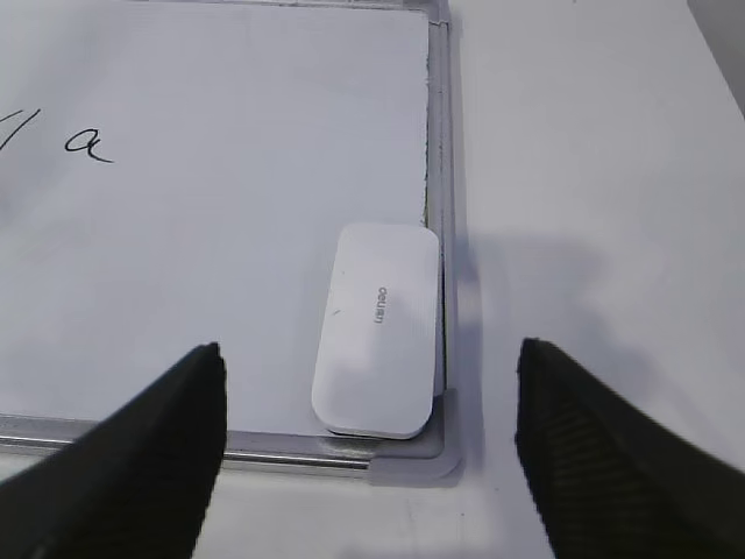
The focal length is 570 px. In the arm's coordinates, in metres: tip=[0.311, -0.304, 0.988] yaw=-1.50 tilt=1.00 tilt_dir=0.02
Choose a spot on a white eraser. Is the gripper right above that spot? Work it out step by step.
White eraser: pixel (378, 332)
Going straight down, the gripper lands at: (331, 525)
Error right in the image ≈ 0.021 m
Error up in the image ≈ 0.088 m
Image right, in the arm's axes = (cos(yaw), sin(yaw)) = (cos(-1.50), sin(-1.50)) = (0.071, -0.997)
Image up, in the arm's axes = (-sin(yaw), cos(yaw)) = (0.997, 0.071)
Move = error right · image right + error up · image up = 0.021 · (0.071, -0.997) + 0.088 · (0.997, 0.071) = (0.089, -0.015) m
Target = tip + move = (0.311, -0.304) + (0.089, -0.015) = (0.400, -0.319) m
Distance to move = √(0.089² + (-0.015)²) = 0.090 m
Lined up (within 0.02 m)? 0.090 ≥ 0.02, so no
